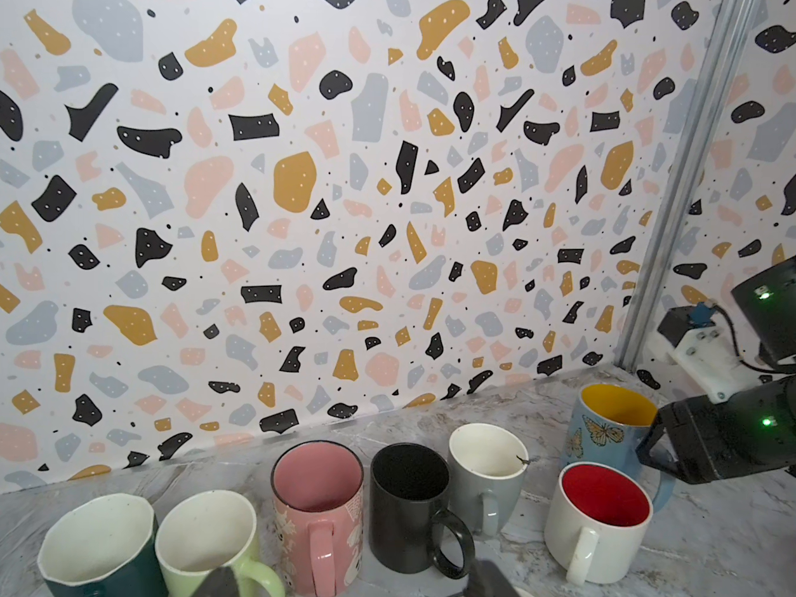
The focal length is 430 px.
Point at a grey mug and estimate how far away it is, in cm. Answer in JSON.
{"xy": [484, 480], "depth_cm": 42.2}
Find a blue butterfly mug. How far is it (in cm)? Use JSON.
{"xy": [600, 430], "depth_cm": 48.3}
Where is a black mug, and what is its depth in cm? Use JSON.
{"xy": [408, 513], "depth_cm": 40.9}
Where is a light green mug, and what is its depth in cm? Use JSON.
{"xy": [207, 540], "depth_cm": 40.7}
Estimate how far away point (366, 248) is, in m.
0.584
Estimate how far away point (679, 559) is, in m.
0.460
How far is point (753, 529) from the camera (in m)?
0.493
